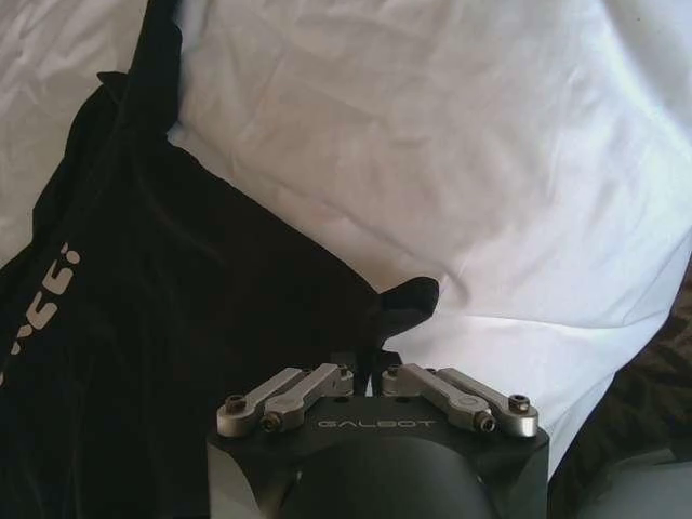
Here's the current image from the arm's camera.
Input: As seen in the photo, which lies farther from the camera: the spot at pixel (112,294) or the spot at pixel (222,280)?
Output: The spot at pixel (112,294)
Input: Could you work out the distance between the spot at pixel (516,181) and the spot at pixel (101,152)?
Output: 42.7 cm
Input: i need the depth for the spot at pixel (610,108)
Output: 24.9 cm
